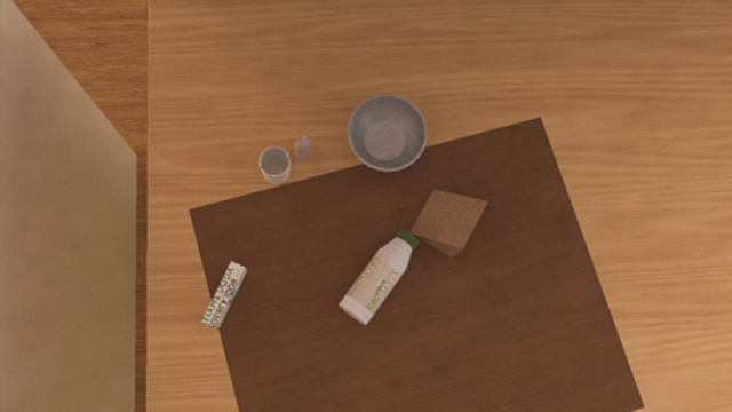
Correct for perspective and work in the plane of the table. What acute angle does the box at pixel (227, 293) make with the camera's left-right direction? Approximately 66 deg.
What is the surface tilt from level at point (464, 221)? Approximately 46 deg.
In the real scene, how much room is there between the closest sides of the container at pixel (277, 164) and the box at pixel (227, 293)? Approximately 117 mm.
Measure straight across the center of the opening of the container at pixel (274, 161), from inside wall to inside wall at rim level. Approximately 37 mm.
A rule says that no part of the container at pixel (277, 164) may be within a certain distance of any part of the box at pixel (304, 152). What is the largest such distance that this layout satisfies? Approximately 13 mm.
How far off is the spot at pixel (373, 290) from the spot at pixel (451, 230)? Approximately 125 mm.
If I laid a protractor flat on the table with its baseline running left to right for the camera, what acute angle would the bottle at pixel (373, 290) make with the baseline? Approximately 54 deg.
